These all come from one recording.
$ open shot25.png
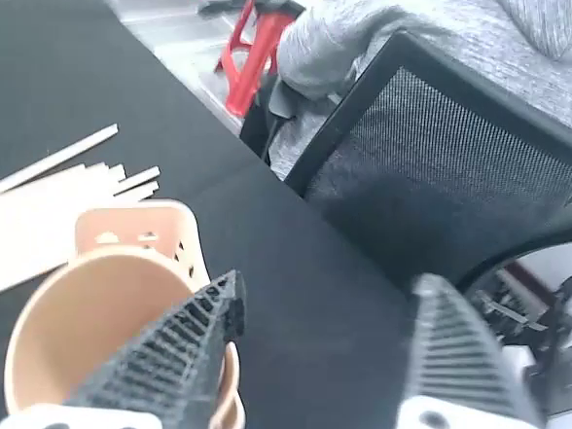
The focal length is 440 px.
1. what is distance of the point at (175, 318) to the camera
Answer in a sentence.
The distance between the camera and the point at (175, 318) comes out to 4.2in.
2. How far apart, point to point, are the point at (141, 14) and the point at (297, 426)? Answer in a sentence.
distance from the point at (141, 14) to the point at (297, 426) is roughly 74.7in
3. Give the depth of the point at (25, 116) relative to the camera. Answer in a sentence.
The camera is separated from the point at (25, 116) by 18.2in.
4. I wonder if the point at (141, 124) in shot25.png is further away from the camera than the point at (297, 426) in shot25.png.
yes
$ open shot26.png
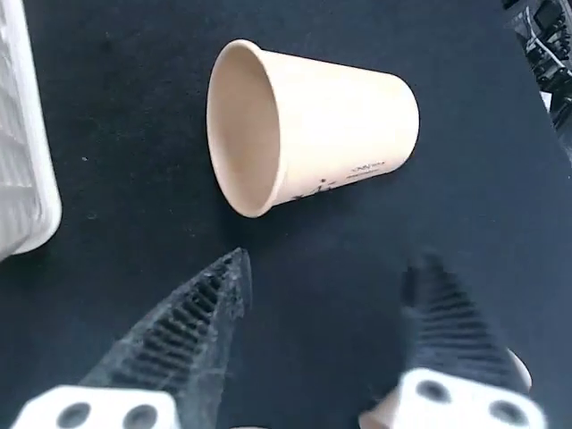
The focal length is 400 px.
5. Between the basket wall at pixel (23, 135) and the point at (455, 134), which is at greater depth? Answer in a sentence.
Of the basket wall at pixel (23, 135) and the point at (455, 134), the camera is farther from the point at (455, 134).
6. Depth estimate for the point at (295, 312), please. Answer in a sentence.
The range from the camera to the point at (295, 312) is 9.4in.
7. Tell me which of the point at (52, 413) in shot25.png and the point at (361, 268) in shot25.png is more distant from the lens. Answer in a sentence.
Between the point at (361, 268) in shot25.png and the point at (52, 413) in shot25.png, the one that lies farther from the camera is the point at (361, 268) in shot25.png.
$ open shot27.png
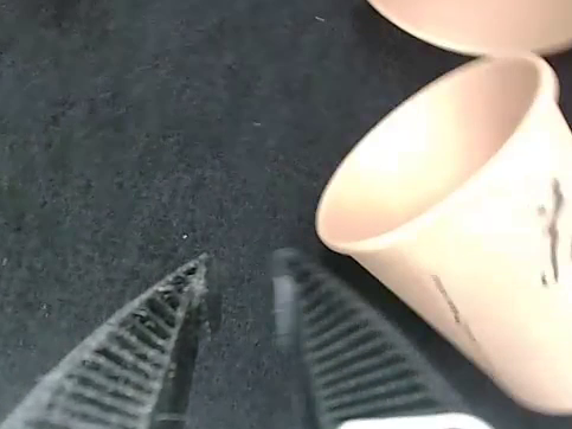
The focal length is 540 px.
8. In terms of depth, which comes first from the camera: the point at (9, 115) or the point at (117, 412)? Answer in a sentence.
Checking the point at (9, 115) against the point at (117, 412), the one with less depth is the point at (117, 412).
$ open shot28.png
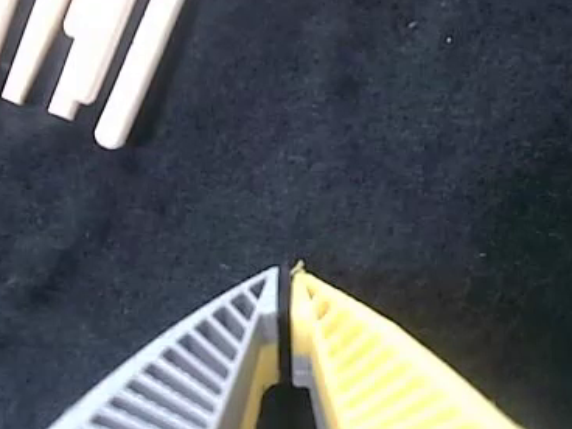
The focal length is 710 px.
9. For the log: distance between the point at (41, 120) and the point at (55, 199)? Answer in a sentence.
The estimated distance from the point at (55, 199) to the point at (41, 120) is 0.7in.
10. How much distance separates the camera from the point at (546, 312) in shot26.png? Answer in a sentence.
The point at (546, 312) in shot26.png lies at roughly 12.4in from the camera.
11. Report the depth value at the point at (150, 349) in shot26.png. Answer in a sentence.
The estimated depth of the point at (150, 349) in shot26.png from the camera is 3.6in.
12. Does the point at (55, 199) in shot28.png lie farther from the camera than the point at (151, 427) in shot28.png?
yes
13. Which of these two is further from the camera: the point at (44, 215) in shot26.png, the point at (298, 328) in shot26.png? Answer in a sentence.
Comparing how far the point at (44, 215) in shot26.png and the point at (298, 328) in shot26.png are from the camera, the farther is the point at (298, 328) in shot26.png.
